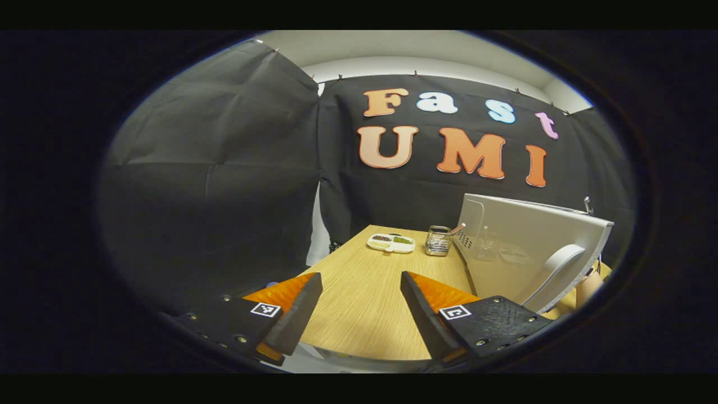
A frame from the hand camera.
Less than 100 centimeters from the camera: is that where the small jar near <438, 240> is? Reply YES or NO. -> YES
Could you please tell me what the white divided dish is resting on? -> The white divided dish is on the wooden table.
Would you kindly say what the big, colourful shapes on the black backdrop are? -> They are letters spelling "Fast UMI".
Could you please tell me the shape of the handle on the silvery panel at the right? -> Long and curved
